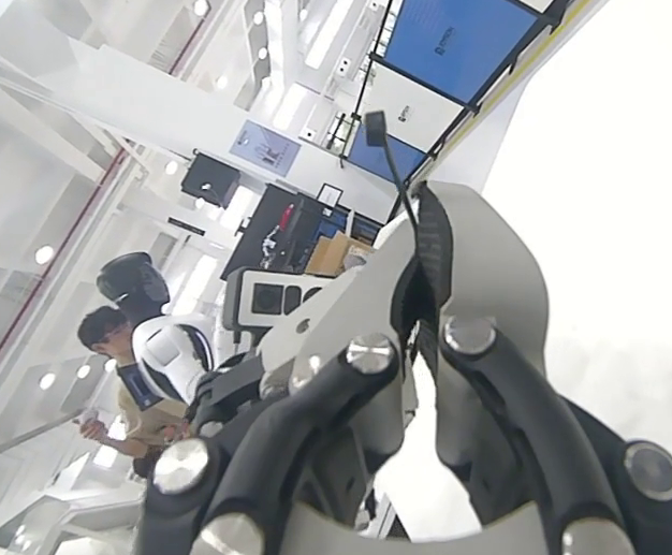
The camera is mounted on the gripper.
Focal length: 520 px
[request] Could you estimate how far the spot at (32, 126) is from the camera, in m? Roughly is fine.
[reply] 5.53
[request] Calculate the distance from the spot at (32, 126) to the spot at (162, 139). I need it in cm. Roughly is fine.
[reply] 150
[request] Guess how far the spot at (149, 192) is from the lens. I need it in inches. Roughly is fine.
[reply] 259
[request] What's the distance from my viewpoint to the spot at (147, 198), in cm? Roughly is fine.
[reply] 662
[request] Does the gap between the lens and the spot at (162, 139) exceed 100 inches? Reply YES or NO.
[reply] YES
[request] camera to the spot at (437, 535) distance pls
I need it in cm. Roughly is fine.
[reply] 38
